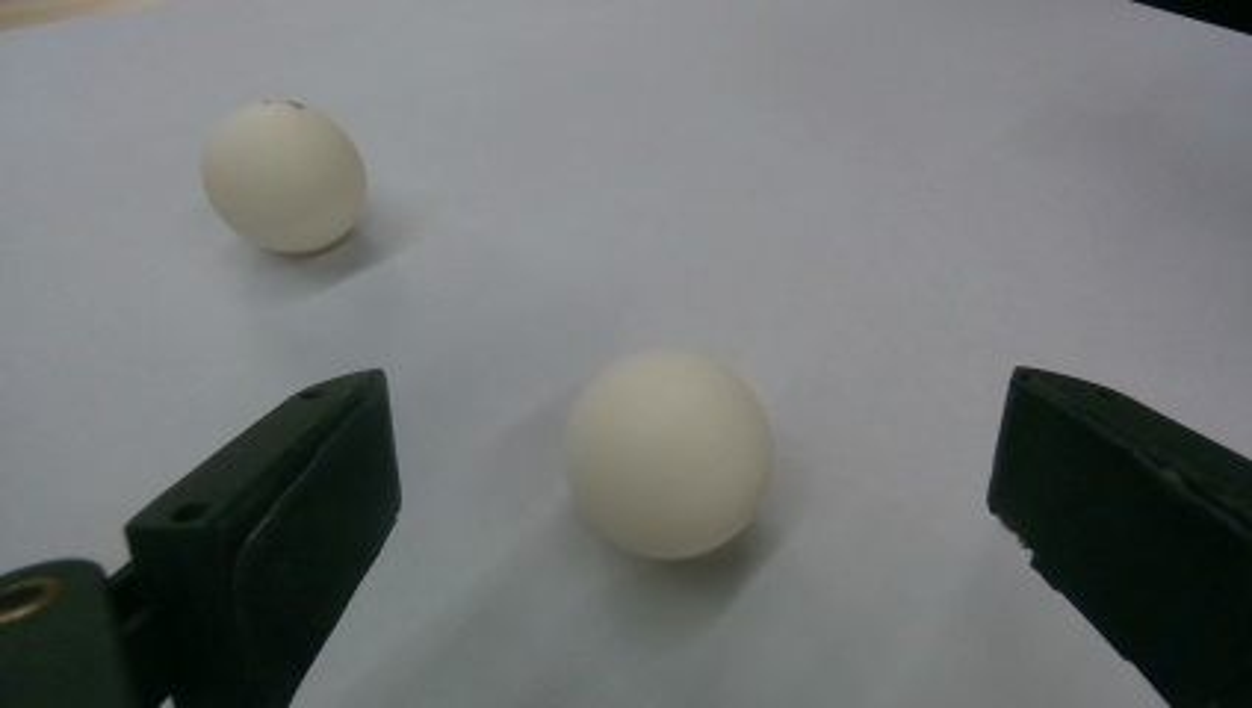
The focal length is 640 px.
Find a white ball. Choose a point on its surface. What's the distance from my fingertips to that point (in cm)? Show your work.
Where the fingertips would meet: pixel (684, 390), depth: about 11.2 cm
White ball: pixel (665, 435), depth: about 10.7 cm
Ahead = object depth - fingertip depth = 10.7 - 11.2 = -0.5 cm
Right of the fingertips: about -0.4 cm
Down from the fingertips: about 0.7 cm
Total distance = sqrt(ahead^2 + right^2 + down^2) = sqrt((-0.5)^2 + (-0.4)^2 + 0.7^2) = 0.9 cm
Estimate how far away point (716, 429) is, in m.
0.109
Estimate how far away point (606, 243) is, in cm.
19.6
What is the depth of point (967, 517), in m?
0.142
